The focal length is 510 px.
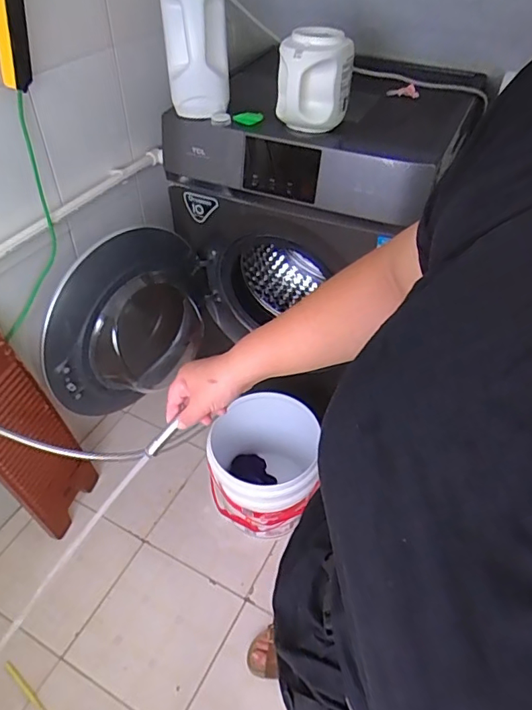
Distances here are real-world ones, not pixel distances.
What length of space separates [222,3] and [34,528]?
1279 mm

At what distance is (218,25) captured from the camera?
39.01 inches

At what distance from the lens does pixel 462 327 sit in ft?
0.773

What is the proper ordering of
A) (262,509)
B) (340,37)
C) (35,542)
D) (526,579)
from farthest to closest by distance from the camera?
1. (35,542)
2. (262,509)
3. (340,37)
4. (526,579)

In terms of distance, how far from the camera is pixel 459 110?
3.721ft

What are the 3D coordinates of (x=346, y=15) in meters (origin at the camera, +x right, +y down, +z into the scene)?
(0.176, -0.744, 1.121)

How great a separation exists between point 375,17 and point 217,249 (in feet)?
2.043

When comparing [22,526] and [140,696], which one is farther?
[22,526]

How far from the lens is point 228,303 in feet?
4.570

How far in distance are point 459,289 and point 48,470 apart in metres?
1.195

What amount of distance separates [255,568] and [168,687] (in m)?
0.310

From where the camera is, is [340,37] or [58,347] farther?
[58,347]

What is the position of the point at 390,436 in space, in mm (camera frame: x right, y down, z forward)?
(58, 38, 239)

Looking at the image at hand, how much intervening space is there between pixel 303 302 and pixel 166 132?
29.84 inches

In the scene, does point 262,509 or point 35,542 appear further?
point 35,542

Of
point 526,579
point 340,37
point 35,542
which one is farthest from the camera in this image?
point 35,542

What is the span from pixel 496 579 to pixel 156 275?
40.30 inches

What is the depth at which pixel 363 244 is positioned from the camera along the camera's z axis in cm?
106.8

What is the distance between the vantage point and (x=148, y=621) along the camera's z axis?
1.198 meters

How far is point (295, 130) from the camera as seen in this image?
1005 millimetres

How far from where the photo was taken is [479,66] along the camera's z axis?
124.6cm

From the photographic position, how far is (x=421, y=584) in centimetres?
20.9

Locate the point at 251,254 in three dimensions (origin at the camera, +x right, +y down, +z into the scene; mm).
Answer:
(-45, -311, 1580)
